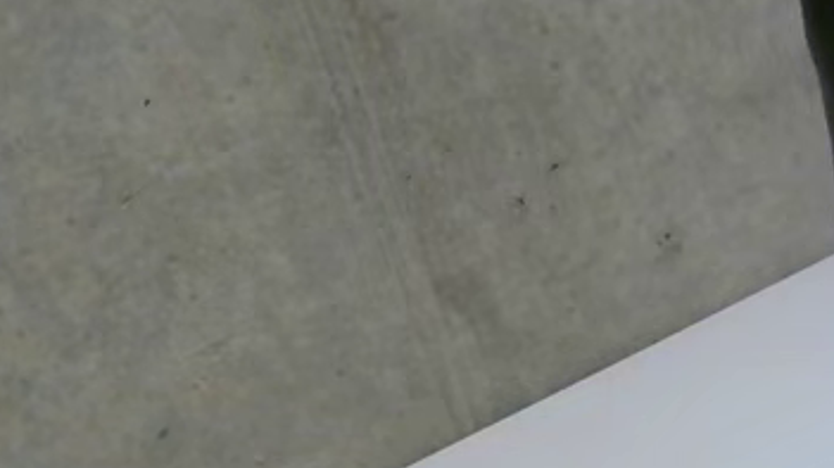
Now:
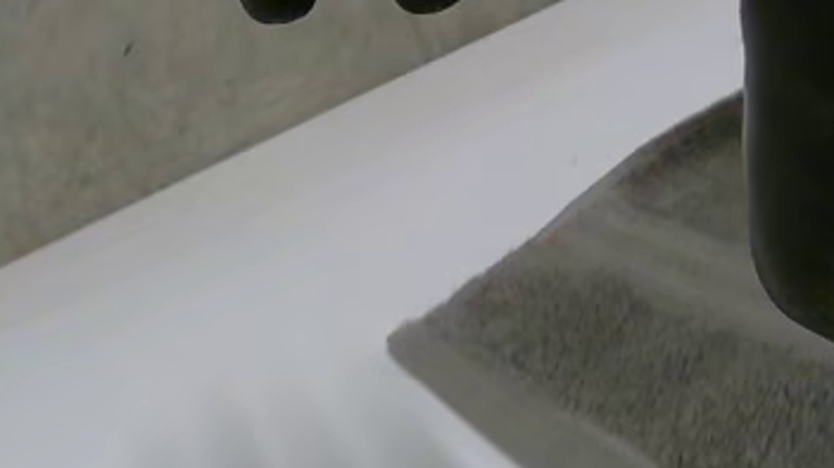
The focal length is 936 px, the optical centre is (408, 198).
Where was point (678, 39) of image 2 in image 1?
[714, 462]
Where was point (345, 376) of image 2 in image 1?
out of view
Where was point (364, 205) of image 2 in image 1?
out of view
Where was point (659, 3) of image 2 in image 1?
[692, 400]
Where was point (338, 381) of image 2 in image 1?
out of view
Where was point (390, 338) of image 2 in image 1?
out of view
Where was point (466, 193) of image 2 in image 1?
out of view
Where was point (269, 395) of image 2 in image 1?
out of view
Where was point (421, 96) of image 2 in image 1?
out of view
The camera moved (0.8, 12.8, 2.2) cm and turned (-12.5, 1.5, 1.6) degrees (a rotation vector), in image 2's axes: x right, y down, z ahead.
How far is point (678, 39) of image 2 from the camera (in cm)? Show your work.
Match in image 1: (714, 462)
Lens distortion: small
Corrected for the turn = (714, 462) rotated by (12.5, -1.5, -1.6) degrees = (681, 242)
Shift in y = 242 − 39 = 203 px
Pixels from centre = 242 − 198 = 44 px
Depth = (focal length × move down − pixels from centre × move ahead) / shift = (936 × 12.8 − 44 × 2.2) / 203 = (11980.8 − 96.8) / 203 = 11884 / 203 = 58.5 cm
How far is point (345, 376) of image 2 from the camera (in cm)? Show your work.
Match in image 1: out of view, so can't triangulate
Depth ≈ 37.0 cm
